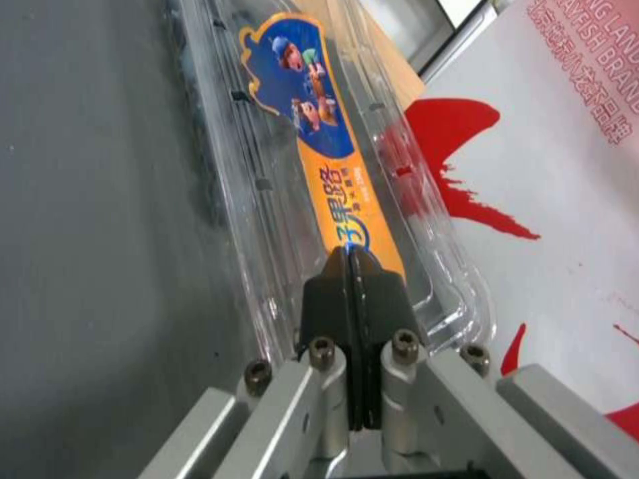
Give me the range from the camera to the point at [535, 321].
I'd say 22.8 centimeters.
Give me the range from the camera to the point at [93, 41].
I'd say 14.4 centimeters.
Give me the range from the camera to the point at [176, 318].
I'd say 12.4 centimeters.
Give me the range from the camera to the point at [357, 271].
I'd say 12.6 centimeters.
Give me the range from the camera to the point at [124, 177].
I'd say 13.1 centimeters.
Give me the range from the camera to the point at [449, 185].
I'd say 27.0 centimeters.
